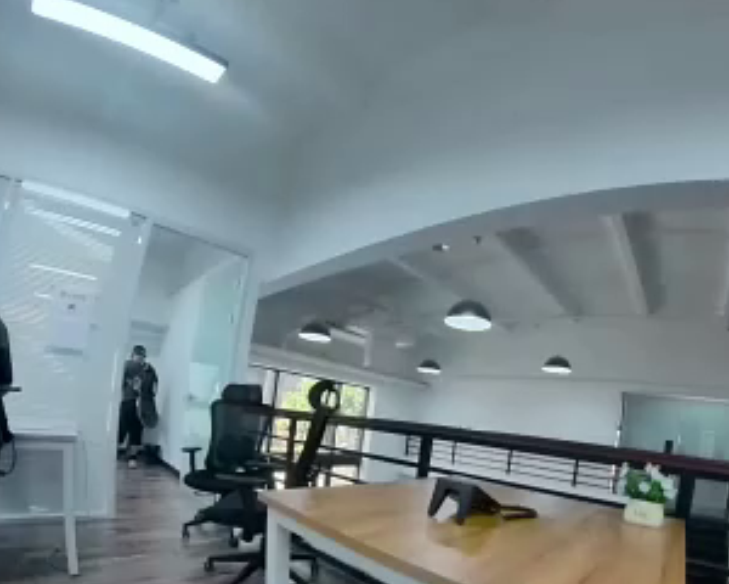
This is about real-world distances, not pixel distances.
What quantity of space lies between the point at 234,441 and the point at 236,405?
0.957 feet

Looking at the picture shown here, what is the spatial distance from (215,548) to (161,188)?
110.37 inches

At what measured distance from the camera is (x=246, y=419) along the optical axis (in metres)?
2.80

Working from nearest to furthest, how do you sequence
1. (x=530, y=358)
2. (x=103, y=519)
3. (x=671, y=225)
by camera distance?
(x=103, y=519) < (x=671, y=225) < (x=530, y=358)

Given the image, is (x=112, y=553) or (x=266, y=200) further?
(x=266, y=200)

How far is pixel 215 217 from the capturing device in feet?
11.05

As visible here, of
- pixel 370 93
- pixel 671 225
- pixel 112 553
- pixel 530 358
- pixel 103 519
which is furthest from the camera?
pixel 530 358

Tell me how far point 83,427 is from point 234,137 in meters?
2.68

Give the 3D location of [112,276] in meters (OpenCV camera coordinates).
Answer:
(-1.966, -0.234, 2.805)

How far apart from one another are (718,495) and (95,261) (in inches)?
299.53

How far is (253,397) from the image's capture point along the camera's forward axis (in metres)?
2.89

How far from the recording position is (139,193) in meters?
2.96

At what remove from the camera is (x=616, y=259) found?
438.3cm

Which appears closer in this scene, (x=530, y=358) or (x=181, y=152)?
(x=181, y=152)

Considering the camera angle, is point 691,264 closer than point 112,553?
No

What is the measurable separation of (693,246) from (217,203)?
5.15 metres

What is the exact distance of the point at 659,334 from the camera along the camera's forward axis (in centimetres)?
482.5

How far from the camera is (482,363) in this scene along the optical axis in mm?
6543

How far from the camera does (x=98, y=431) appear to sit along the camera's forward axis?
8.039 ft

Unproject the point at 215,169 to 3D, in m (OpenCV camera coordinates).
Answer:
(-1.313, -1.130, 3.396)

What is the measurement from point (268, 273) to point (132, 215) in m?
1.27

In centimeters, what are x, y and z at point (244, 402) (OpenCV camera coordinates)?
(-97.7, 83.0, 282.9)

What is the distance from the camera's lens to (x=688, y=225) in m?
3.38
